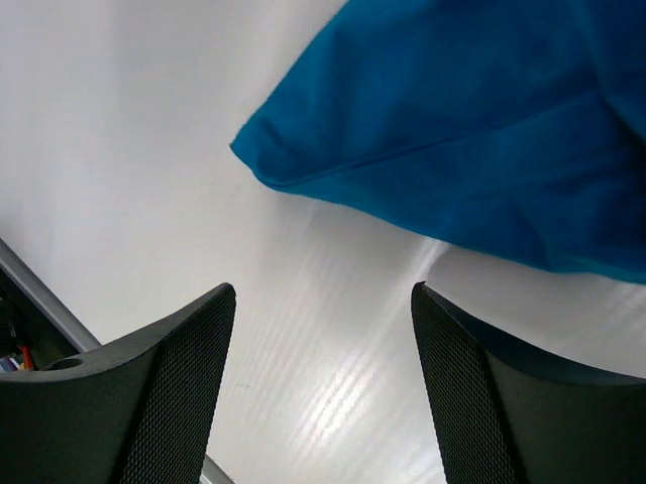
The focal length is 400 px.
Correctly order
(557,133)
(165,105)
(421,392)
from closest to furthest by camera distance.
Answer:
(557,133), (421,392), (165,105)

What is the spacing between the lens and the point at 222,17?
0.175m

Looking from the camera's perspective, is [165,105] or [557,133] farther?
[165,105]

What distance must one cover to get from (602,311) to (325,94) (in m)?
0.126

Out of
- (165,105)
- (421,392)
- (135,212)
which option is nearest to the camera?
(421,392)

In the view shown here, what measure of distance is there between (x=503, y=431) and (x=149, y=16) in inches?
9.02

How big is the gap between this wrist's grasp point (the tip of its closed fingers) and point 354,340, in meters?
0.050

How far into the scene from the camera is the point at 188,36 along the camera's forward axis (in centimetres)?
18.8

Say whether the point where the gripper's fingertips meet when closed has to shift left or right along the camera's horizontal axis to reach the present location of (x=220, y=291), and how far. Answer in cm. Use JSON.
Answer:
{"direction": "left", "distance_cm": 3.4}

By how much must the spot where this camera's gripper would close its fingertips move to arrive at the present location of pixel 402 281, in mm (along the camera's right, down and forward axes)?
(33, -1, 17)

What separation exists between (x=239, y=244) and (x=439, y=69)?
4.99 inches

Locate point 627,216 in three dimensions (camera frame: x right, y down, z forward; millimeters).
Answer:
(91, -8, 118)

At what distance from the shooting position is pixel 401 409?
185 millimetres

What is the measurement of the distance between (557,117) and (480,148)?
0.024m

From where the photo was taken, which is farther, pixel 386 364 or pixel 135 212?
pixel 135 212

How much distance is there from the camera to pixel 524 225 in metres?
0.134

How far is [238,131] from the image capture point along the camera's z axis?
0.615 feet

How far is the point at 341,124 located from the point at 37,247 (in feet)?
0.985

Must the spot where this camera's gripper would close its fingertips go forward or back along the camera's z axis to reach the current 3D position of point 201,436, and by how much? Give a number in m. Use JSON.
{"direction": "back", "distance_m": 0.039}

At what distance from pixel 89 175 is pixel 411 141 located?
219 millimetres

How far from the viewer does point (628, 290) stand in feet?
0.413

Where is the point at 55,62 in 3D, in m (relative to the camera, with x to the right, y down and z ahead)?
(-0.170, -0.114, 0.246)

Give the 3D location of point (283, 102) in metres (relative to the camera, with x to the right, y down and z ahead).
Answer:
(-0.018, -0.060, 0.167)

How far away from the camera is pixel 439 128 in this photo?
13.8cm

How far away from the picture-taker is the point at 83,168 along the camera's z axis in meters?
0.260

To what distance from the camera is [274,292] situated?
20.5 centimetres
